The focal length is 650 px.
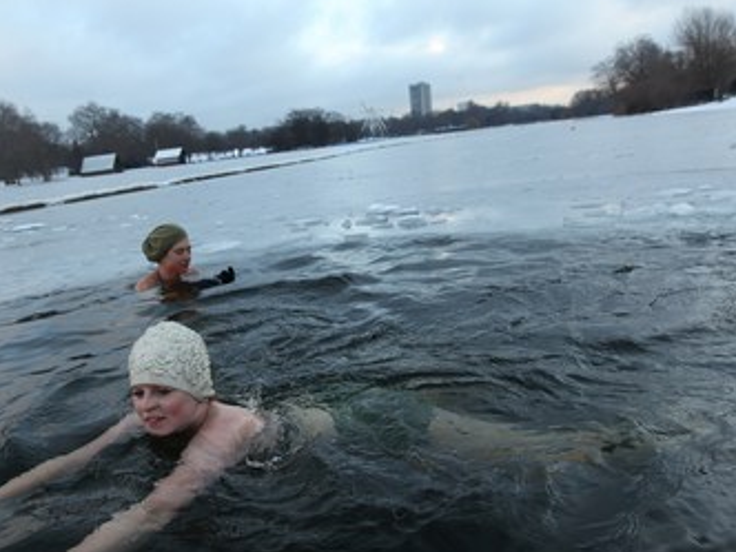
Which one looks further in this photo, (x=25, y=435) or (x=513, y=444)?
(x=25, y=435)

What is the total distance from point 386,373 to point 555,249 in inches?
175

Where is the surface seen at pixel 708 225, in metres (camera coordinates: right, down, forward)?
(4.14, -0.61, 8.48)

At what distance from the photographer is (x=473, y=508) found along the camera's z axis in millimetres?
2753

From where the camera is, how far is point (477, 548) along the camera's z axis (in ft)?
8.25

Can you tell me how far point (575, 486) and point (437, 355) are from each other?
6.81 ft

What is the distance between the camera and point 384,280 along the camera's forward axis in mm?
7661

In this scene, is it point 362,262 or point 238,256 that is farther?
point 238,256

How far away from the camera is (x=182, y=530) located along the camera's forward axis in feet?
9.06

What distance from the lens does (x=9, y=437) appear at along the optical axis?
151 inches

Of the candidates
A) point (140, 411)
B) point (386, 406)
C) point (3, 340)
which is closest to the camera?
point (140, 411)

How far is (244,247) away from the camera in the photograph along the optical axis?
37.3ft

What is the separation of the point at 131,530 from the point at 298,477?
847mm

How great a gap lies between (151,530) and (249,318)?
3.93 metres

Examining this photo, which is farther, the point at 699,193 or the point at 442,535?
the point at 699,193

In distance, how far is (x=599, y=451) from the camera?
123 inches

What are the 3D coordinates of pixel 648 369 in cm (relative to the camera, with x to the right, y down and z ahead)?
(167, 57, 410)

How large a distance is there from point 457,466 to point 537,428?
59 centimetres

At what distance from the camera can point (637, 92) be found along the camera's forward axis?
8087 centimetres

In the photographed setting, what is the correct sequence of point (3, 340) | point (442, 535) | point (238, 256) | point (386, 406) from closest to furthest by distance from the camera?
point (442, 535), point (386, 406), point (3, 340), point (238, 256)

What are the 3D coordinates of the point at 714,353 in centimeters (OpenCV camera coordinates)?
(210, 48, 420)

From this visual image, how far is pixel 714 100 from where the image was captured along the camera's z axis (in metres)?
71.4

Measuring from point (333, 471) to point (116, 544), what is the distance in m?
1.08
